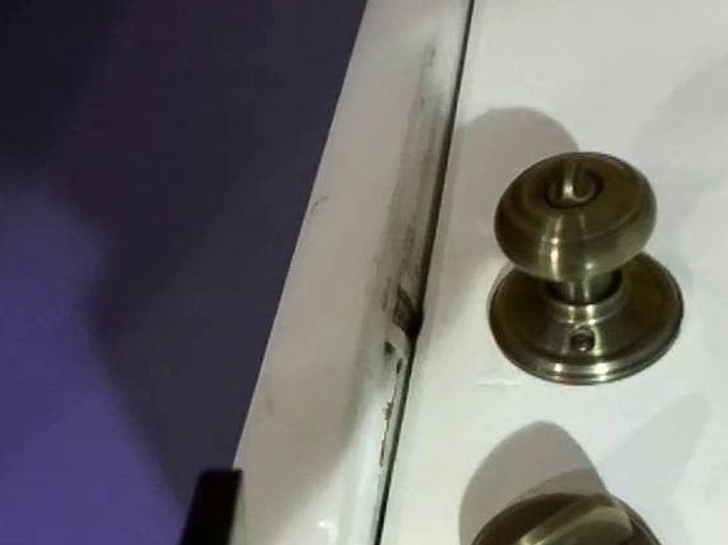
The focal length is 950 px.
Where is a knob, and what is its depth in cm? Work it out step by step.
Pixel: (585, 301)
Edges: (586, 152), (586, 383)
Span in pixels = 383 - 152 = 231 px
Real span ≈ 7.8 cm
Distance = focal length × real span / span in pixels = 950 × 7.8 / 231 = 32.1 cm
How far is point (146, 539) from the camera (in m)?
0.337
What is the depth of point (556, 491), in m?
0.309
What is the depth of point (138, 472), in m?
0.356
